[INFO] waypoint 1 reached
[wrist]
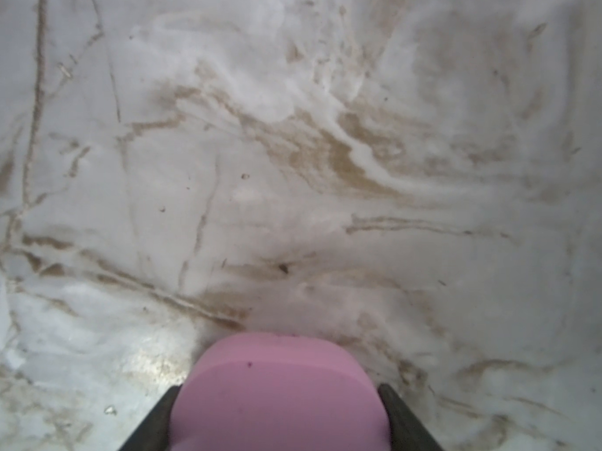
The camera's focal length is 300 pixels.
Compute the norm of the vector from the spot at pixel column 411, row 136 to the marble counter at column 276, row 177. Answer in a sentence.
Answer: The distance of the spot at pixel column 411, row 136 from the marble counter at column 276, row 177 is about 0.045 metres.
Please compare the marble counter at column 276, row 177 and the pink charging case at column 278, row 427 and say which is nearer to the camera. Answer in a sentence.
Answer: Of the marble counter at column 276, row 177 and the pink charging case at column 278, row 427, the camera is closer to the pink charging case.
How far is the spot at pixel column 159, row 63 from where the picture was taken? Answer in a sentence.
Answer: The estimated depth of the spot at pixel column 159, row 63 from the camera is 0.092 metres.
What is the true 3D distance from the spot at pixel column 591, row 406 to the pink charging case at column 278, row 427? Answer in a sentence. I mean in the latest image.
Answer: In the real scene, the spot at pixel column 591, row 406 and the pink charging case at column 278, row 427 are separated by 0.113 metres, point to point.
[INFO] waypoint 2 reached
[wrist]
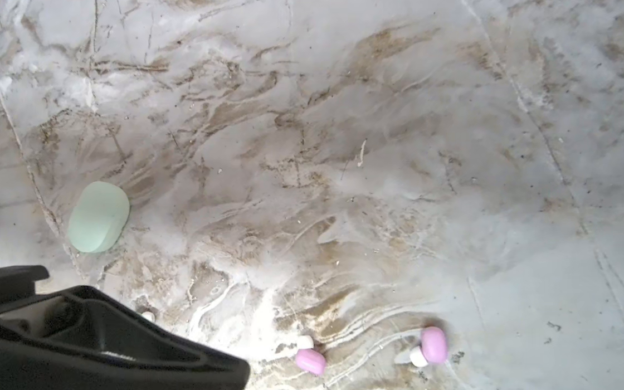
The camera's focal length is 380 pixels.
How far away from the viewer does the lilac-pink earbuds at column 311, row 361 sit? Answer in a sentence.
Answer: The lilac-pink earbuds at column 311, row 361 appears at a camera distance of 0.262 metres.
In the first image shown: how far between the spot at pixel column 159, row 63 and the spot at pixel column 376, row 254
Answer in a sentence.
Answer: As the crow flies, the spot at pixel column 159, row 63 to the spot at pixel column 376, row 254 is 0.091 metres.
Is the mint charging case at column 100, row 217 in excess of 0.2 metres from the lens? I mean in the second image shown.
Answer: yes
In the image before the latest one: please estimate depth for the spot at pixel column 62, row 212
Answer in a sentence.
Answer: The estimated depth of the spot at pixel column 62, row 212 from the camera is 0.093 metres.
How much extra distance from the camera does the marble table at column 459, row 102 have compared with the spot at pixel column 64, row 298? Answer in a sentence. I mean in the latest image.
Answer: The extra depth of the marble table at column 459, row 102 over the spot at pixel column 64, row 298 is 0.176 metres.
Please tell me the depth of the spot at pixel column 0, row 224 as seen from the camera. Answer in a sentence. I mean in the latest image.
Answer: The range from the camera to the spot at pixel column 0, row 224 is 0.319 metres.
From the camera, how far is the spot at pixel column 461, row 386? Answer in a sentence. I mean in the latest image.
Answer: In camera coordinates, the spot at pixel column 461, row 386 has a depth of 0.265 metres.
